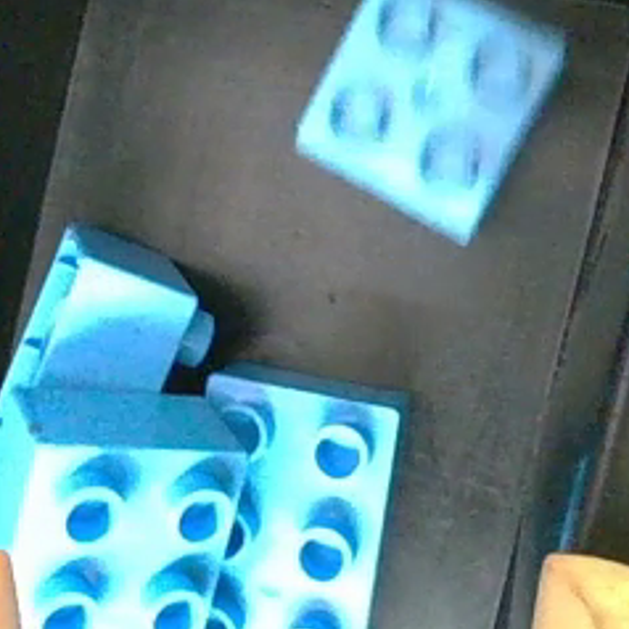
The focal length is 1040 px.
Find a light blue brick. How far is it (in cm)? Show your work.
Location: (429, 96)
Edges: (337, 50), (520, 144)
Apparent size = sqrt((520 - 337)**2 + (144 - 50)**2) = 206 px
True size ~ 3.1 cm
Depth = focal length * true size / apparent size = 1040 * 3.1 / 206 = 15.7 cm
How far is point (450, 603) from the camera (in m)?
0.176
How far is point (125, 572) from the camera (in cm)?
14.4
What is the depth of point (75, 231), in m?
0.174
